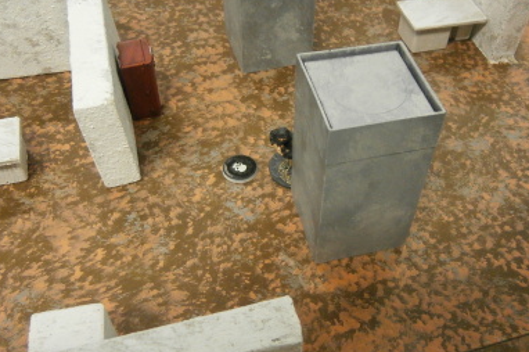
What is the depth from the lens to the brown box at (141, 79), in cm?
51.4
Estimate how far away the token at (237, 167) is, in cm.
48.5
